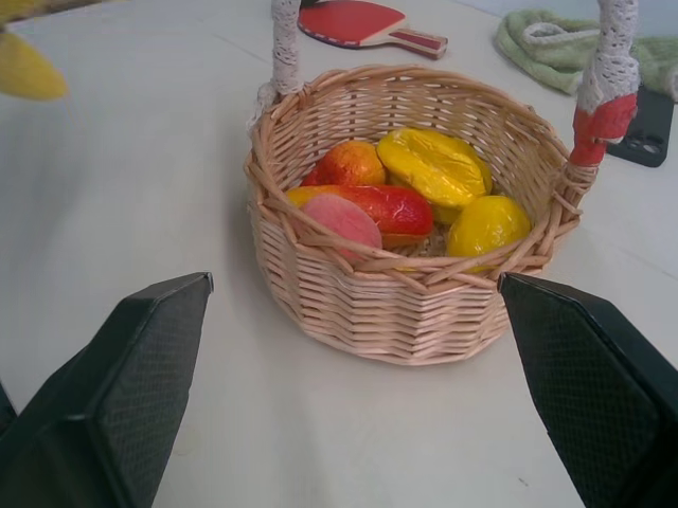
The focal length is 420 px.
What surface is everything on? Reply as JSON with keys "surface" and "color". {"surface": "flat tabletop", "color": "white"}
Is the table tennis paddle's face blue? No, it's red.
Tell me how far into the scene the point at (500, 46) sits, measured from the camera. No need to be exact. 577 mm
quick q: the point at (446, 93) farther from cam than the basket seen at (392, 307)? yes
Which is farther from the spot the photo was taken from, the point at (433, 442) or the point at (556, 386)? the point at (433, 442)
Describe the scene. A woven wicker basket holding red, yellow and pink fruit-like items sits on a pale surface between two dark gripper fingers. Behind it are a table tennis paddle, a green cloth and a dark object. Part of something yellow shows at the upper left.
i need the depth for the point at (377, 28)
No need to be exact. 602 mm
